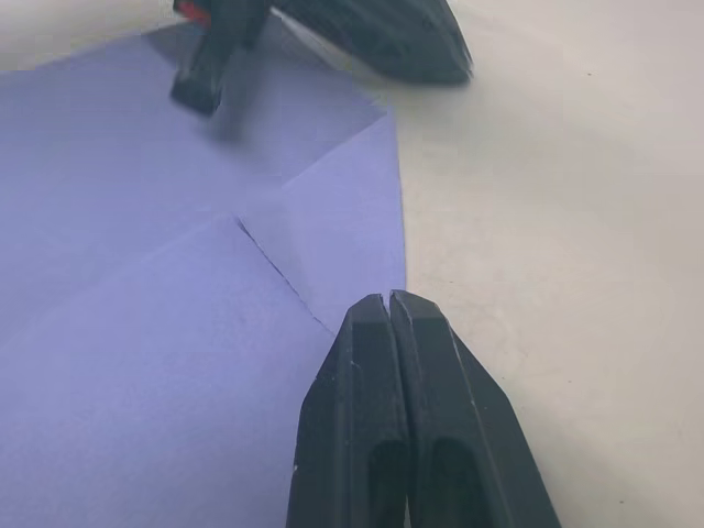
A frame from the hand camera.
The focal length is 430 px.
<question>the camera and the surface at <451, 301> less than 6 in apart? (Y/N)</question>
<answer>Y</answer>
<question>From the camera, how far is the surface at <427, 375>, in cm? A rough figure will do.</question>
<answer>6 cm</answer>
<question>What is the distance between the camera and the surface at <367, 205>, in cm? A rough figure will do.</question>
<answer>12 cm</answer>
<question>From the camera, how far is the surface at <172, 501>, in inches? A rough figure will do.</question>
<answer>3 in</answer>
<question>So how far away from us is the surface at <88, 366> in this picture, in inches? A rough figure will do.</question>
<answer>4 in</answer>
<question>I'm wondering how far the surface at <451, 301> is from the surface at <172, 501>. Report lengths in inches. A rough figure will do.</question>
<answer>3 in</answer>
